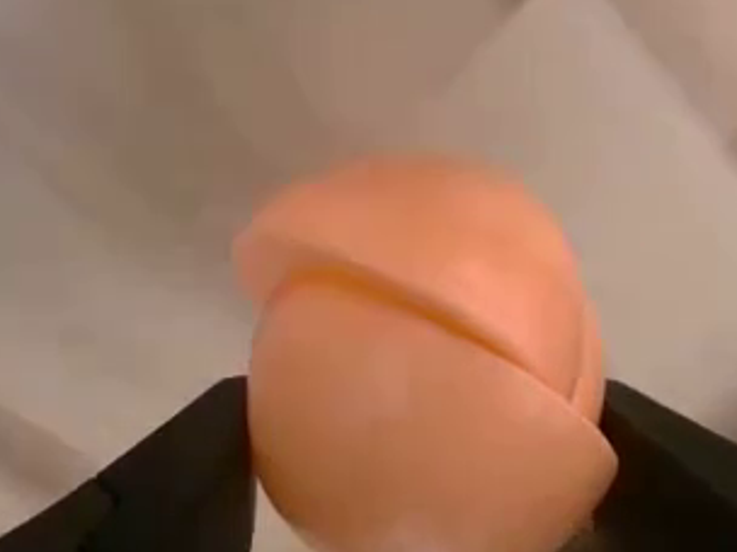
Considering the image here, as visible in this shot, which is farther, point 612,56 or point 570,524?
point 612,56

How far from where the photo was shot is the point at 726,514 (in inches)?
2.90

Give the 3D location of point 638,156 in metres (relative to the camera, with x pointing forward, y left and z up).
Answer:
(0.147, -0.051, 0.023)

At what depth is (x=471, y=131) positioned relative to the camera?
141mm

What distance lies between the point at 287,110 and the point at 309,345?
0.062m

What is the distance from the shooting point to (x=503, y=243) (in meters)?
0.083

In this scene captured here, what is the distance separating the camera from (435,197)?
8.6cm

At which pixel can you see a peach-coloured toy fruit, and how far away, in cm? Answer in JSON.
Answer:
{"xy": [423, 405], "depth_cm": 8.0}

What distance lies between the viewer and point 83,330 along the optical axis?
0.466 feet

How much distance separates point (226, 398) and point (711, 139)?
10.6 centimetres

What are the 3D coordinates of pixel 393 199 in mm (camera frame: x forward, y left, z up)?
(87, -3, 8)

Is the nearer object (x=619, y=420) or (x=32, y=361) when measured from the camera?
(x=619, y=420)

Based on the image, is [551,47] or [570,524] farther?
[551,47]

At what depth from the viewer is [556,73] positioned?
0.140 meters

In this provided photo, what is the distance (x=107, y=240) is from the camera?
137mm

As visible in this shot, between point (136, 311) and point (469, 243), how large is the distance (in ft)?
0.266

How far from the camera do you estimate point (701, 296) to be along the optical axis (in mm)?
159

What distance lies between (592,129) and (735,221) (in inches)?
1.44
